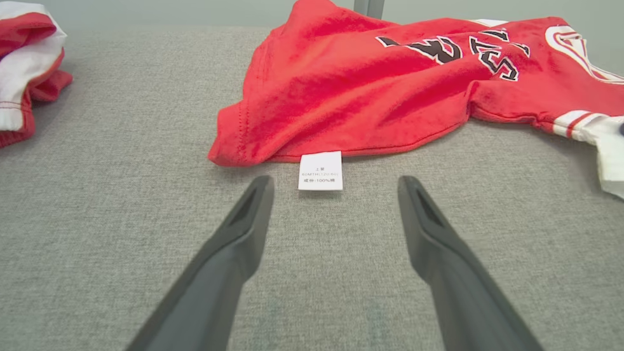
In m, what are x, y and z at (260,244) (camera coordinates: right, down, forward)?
(-0.014, 0.019, 0.087)

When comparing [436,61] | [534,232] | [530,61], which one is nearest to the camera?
[534,232]

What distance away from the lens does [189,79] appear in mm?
273

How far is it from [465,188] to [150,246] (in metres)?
0.185

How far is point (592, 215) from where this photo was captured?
0.182 metres

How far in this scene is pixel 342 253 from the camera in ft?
0.534

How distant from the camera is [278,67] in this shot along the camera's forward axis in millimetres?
281

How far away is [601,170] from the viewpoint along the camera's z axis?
19.0 cm

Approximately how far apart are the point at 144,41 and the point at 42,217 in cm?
23.7

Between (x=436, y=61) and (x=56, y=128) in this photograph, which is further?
(x=436, y=61)

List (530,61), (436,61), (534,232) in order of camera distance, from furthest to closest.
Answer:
1. (530,61)
2. (436,61)
3. (534,232)

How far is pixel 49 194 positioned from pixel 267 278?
5.52 inches

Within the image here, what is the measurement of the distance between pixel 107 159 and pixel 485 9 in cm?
82.1

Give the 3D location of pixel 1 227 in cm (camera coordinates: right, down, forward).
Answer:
(-16.8, 2.9, 16.7)

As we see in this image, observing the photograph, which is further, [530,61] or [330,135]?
[530,61]

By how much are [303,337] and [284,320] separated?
0.037 feet

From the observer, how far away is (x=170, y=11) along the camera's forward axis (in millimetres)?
653

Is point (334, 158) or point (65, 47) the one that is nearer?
point (334, 158)

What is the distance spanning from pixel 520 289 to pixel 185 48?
13.79 inches

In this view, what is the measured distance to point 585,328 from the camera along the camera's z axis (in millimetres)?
142

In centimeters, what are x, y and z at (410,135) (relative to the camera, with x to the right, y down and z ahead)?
(6.9, -2.8, 21.3)

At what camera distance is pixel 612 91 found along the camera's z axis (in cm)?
27.7

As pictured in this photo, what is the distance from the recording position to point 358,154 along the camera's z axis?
20.1cm
